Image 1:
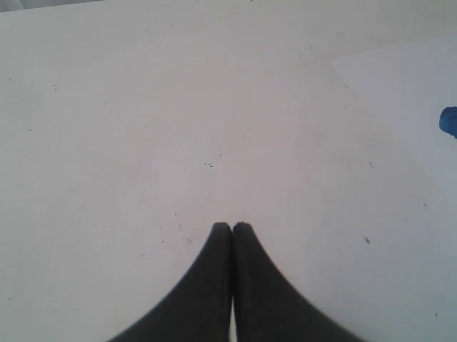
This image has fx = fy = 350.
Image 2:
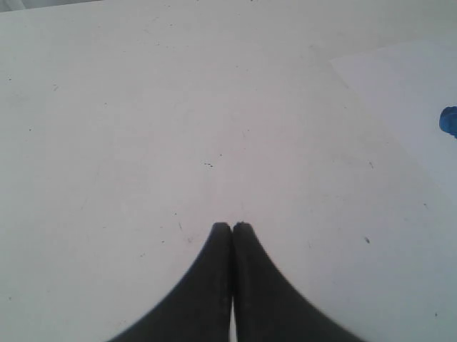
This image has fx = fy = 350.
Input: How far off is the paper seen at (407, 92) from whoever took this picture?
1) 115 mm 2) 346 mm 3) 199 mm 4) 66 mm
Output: 2
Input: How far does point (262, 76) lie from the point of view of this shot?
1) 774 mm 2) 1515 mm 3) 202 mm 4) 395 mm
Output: 4
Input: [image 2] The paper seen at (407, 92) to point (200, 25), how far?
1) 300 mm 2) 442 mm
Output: 1
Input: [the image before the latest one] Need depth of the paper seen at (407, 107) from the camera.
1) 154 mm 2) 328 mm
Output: 2
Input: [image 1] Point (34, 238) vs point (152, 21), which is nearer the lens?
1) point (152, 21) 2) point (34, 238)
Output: 2
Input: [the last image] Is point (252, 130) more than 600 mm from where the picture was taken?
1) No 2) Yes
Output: 1
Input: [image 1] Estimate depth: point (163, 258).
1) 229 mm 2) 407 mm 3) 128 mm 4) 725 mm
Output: 1
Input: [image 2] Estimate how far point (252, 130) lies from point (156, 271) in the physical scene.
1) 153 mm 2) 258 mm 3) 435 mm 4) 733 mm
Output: 1
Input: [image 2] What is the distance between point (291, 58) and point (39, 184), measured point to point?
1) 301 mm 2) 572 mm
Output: 1
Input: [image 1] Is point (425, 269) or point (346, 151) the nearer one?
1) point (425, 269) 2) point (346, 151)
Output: 1
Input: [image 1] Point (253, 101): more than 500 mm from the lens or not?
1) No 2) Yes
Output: 1
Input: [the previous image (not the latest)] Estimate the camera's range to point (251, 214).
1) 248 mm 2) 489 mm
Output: 1
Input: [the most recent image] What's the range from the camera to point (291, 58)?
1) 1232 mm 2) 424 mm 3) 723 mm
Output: 2
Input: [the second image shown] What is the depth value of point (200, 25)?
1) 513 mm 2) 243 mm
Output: 1
